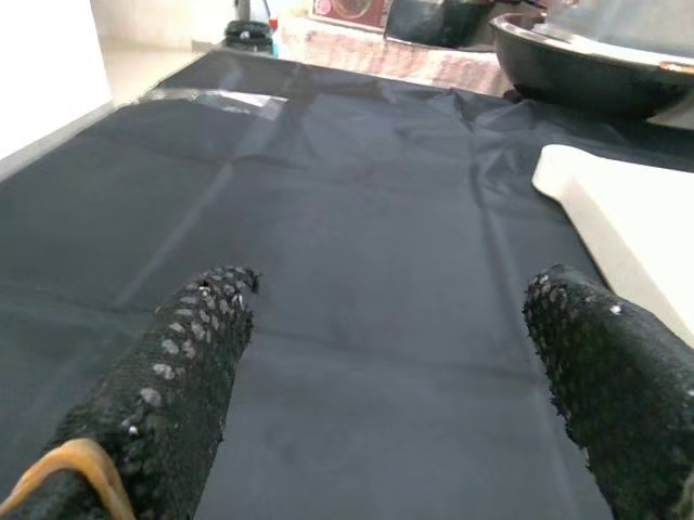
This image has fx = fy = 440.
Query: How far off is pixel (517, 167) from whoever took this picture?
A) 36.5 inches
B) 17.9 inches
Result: B
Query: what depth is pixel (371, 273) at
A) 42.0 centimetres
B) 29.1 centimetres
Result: B
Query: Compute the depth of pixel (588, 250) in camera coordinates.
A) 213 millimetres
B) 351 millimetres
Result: B
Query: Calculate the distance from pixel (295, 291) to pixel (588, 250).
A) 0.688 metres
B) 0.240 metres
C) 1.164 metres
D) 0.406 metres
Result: B
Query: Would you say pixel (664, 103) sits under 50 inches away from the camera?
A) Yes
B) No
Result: A
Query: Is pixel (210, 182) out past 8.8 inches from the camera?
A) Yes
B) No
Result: A
